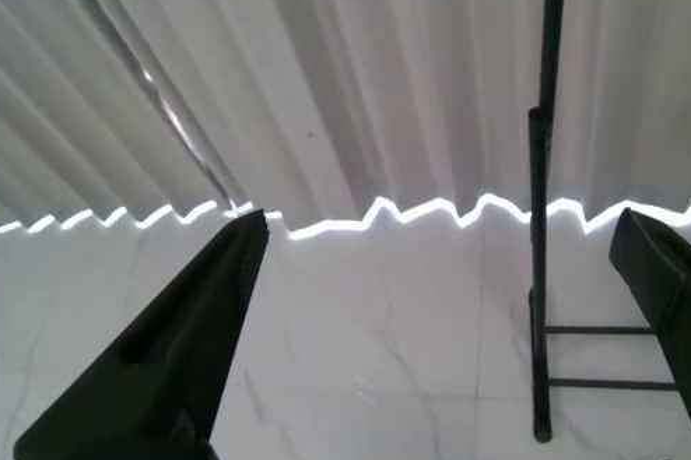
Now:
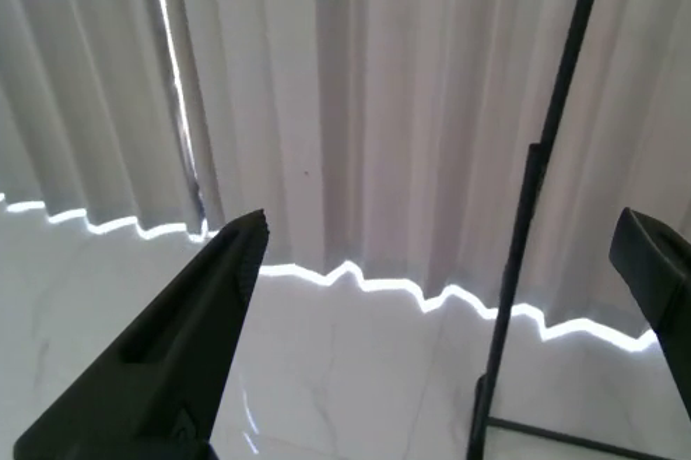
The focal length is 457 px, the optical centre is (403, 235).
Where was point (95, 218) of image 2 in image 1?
[137, 215]
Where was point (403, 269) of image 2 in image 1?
[434, 190]
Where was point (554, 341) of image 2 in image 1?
[597, 231]
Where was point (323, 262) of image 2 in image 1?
[355, 208]
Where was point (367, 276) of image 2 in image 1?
[401, 208]
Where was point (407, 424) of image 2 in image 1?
[472, 347]
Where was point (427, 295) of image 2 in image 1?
[461, 212]
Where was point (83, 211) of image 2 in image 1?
[124, 210]
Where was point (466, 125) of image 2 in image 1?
[460, 39]
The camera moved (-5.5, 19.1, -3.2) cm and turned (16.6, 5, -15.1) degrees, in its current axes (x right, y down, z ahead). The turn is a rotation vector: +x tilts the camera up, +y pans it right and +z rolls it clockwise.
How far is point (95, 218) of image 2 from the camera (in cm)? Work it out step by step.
In image 1: (137, 215)
Lens distortion: small
With the camera's turn undone = (137, 215) rotated by (-16.6, -5, 15.1) degrees = (76, 271)
Shift in y = 271 − 218 = 53 px
Pixels from centre = 271 − 235 = 36 px
Depth = (focal length × move down − pixels from centre × move ahead) ÷ shift = (457 × 19.1 − 36 × (-3.2)) ÷ 53 = (8728.7 − (-115.2)) ÷ 53 = 8843.9 ÷ 53 = 166.9 cm
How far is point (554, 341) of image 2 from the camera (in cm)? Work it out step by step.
In image 1: (597, 231)
Lens distortion: small
With the camera's turn undone = (597, 231) rotated by (-16.6, -5, 15.1) degrees = (538, 411)
Shift in y = 411 − 341 = 70 px
Pixels from centre = 411 − 235 = 176 px
Depth = (focal length × move down − pixels from centre × move ahead) ÷ shift = (457 × 19.1 − 176 × (-3.2)) ÷ 70 = (8728.7 − (-563.2)) ÷ 70 = 9291.9 ÷ 70 = 132.7 cm
